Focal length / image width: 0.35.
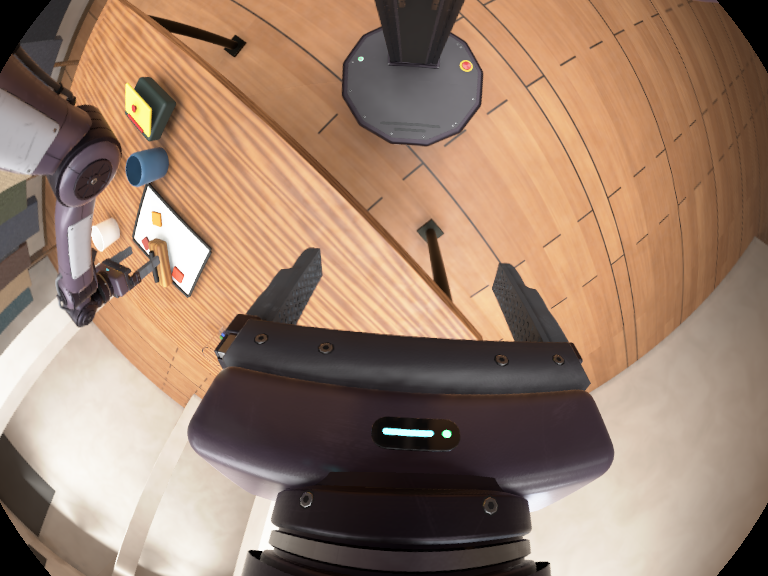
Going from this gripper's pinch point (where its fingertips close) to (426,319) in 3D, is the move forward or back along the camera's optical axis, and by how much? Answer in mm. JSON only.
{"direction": "forward", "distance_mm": 429}

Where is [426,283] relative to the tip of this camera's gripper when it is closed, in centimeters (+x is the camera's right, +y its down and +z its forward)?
(7.2, 0.3, 37.9)

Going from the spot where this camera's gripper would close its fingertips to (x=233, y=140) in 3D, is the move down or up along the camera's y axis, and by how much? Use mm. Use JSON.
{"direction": "up", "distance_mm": 274}

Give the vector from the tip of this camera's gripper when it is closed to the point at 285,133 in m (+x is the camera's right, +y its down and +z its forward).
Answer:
(-0.205, -0.285, 0.263)

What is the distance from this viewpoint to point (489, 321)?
1.577 metres

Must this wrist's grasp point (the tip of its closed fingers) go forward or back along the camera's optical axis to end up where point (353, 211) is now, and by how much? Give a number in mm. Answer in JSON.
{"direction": "forward", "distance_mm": 309}

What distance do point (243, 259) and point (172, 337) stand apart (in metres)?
0.555

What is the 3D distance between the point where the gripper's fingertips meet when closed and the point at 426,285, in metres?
0.388

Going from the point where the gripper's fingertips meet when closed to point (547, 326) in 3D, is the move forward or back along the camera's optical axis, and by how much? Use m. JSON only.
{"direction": "back", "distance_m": 0.062}

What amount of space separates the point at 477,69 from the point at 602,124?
2.728ft

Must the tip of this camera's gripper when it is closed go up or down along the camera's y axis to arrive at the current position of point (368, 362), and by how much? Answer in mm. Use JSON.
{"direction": "down", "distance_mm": 32}

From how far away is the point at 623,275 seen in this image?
129.5 cm

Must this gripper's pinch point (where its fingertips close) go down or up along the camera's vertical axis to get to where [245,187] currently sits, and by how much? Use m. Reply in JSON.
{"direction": "up", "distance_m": 0.189}

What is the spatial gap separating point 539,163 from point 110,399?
5.163 m

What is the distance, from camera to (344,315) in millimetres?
604

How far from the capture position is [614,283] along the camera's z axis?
1.336m

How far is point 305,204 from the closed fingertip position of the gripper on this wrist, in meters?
0.377

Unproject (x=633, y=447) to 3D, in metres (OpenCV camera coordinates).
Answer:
(2.162, 1.382, 1.253)

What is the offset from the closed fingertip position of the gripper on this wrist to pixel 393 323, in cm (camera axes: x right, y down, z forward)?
(0.6, 9.4, 44.3)

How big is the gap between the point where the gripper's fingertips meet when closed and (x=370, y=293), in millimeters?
406
